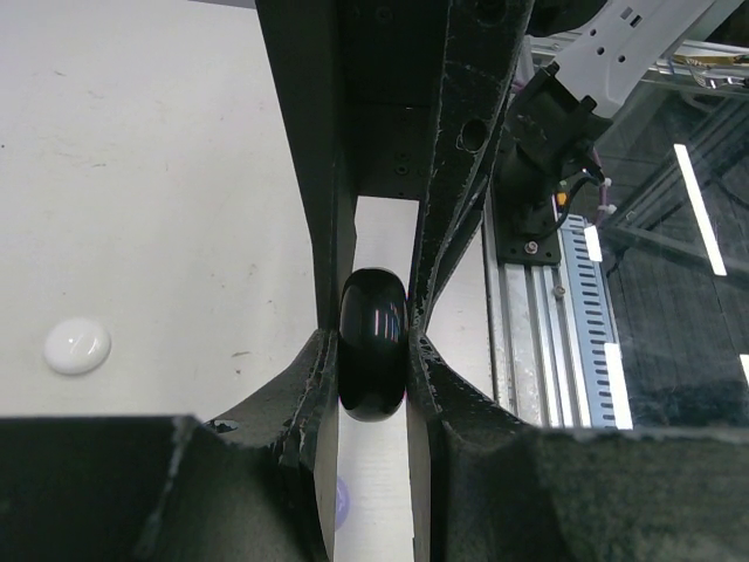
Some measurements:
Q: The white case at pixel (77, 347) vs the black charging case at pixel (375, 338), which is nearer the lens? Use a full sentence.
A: In this photo, of the white case at pixel (77, 347) and the black charging case at pixel (375, 338), the one closer to the camera is the black charging case.
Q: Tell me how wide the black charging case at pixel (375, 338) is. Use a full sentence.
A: The black charging case at pixel (375, 338) measures 2.0 cm across.
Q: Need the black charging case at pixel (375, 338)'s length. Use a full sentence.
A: The object referred to as the black charging case at pixel (375, 338) is roughly 4.6 cm long.
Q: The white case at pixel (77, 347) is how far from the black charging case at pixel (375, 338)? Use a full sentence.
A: The real-world distance between the black charging case at pixel (375, 338) and the white case at pixel (77, 347) is approximately 35.8 cm.
